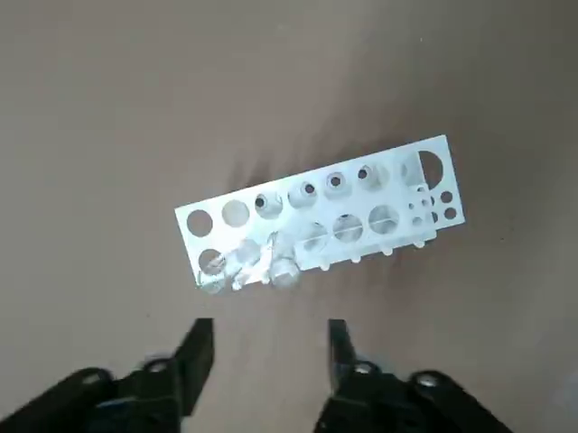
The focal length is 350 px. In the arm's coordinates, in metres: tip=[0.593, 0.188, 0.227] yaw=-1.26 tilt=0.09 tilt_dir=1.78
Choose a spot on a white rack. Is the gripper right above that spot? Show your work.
White rack: pixel (315, 217)
Where the gripper would land: (298, 265)
Error right in the picture ≈ 0.014 m
Error up in the picture ≈ 0.038 m
Picture right, in the arm's axes = (cos(yaw), sin(yaw)) = (cos(-1.26), sin(-1.26)) = (0.306, -0.952)
Picture up, in the arm's axes = (-sin(yaw), cos(yaw)) = (0.952, 0.306)
Move = error right × picture right + error up × picture up = 0.014 × (0.306, -0.952) + 0.038 × (0.952, 0.306) = (0.040, -0.002) m
New position = tip + move = (0.593, 0.188) + (0.040, -0.002) = (0.633, 0.186) m
Length of the move = √(0.040² + (-0.002)²) = 0.040 m
Lined up (within 0.02 m)? 0.040 ≥ 0.02, so no
